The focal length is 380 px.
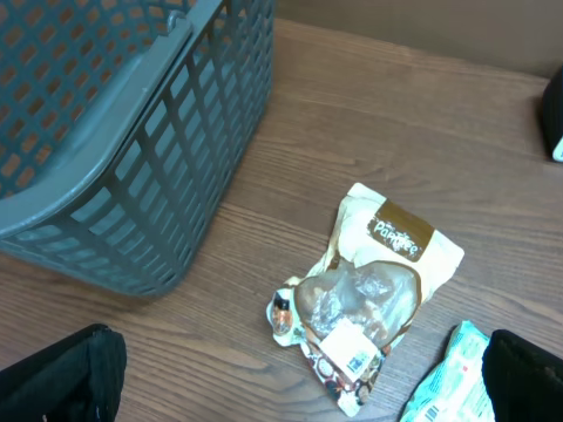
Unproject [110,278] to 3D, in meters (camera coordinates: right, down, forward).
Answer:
(-0.142, 0.056, 0.324)

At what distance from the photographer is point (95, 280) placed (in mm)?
330

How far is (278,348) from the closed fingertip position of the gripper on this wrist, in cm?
33.4

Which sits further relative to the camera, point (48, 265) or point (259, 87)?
point (259, 87)

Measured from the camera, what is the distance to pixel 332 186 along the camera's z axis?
50.2 centimetres

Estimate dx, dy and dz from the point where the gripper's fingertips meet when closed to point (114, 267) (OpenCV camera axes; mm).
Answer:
(-135, 11, 211)

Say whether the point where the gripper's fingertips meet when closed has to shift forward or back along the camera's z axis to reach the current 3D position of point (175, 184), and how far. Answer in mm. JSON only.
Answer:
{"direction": "forward", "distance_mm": 223}

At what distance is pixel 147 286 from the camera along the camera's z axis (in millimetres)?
365

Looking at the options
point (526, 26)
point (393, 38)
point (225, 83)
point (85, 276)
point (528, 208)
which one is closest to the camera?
point (85, 276)

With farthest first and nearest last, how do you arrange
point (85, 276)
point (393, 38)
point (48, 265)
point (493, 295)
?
point (393, 38), point (493, 295), point (85, 276), point (48, 265)

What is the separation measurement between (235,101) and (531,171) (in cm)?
40.3

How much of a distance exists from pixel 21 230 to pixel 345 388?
308 mm

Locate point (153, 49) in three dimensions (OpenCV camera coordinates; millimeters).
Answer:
(-83, -105, 251)

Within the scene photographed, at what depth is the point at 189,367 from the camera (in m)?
0.407

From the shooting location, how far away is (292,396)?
38.6 centimetres

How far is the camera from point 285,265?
17.83 inches

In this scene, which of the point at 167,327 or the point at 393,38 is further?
the point at 393,38

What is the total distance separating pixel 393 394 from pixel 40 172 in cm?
49.2

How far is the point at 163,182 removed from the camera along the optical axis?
29.6 centimetres

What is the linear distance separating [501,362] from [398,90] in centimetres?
55.6

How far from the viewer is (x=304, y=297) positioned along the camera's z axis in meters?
0.395

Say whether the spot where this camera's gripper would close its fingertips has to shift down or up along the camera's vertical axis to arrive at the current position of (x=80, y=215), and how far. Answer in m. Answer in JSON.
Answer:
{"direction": "up", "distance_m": 0.032}

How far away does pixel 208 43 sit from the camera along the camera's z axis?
30.0 centimetres

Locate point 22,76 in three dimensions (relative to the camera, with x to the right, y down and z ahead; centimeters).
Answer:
(-29.4, -15.3, 44.6)

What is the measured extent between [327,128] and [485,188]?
9.00 inches

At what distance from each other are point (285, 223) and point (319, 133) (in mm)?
153

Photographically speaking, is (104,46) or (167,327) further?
(104,46)
